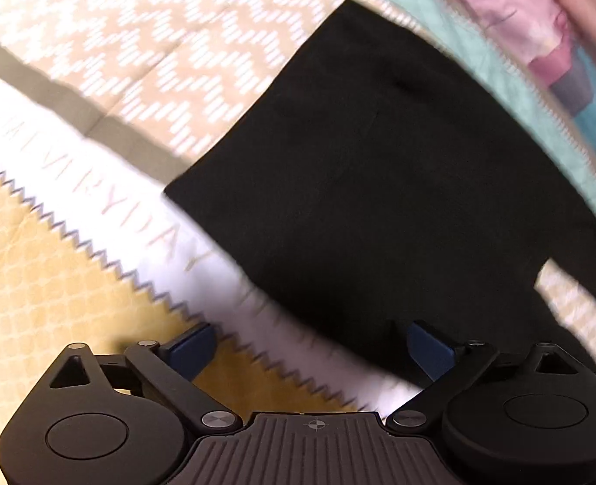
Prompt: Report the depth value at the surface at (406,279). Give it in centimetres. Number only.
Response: 19.1

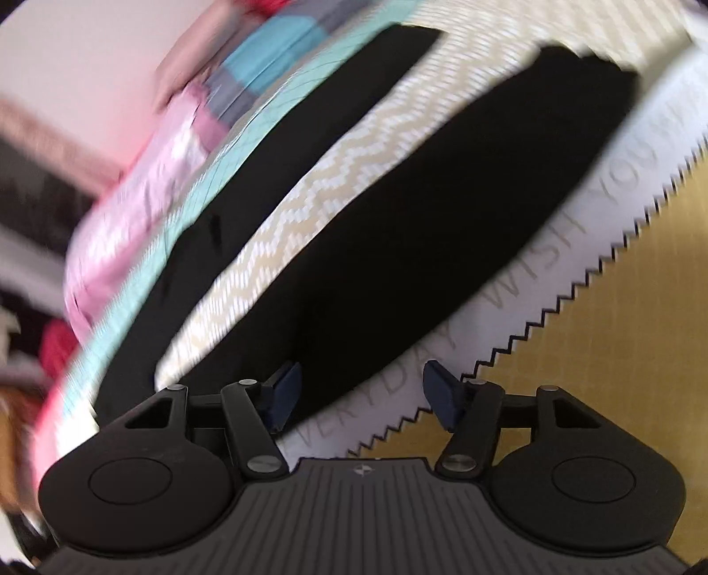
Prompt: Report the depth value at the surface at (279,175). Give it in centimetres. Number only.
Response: 32.7

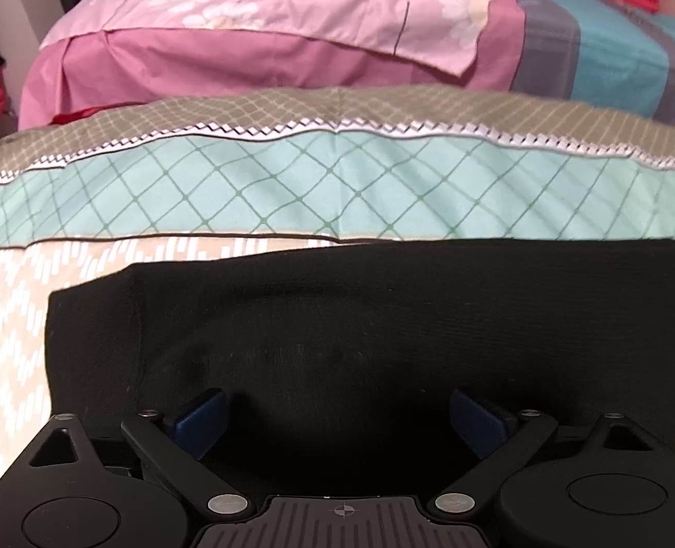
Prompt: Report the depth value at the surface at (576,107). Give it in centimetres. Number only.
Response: 27.4

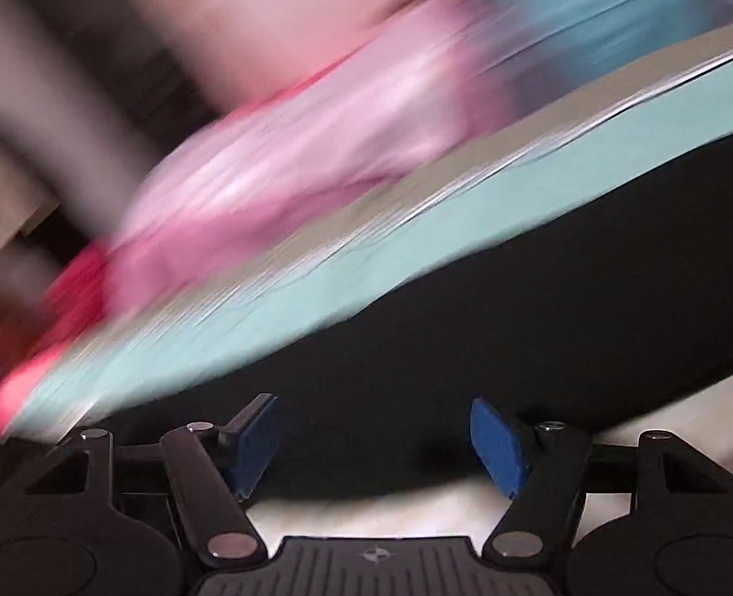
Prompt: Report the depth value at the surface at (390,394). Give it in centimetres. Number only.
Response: 25.4

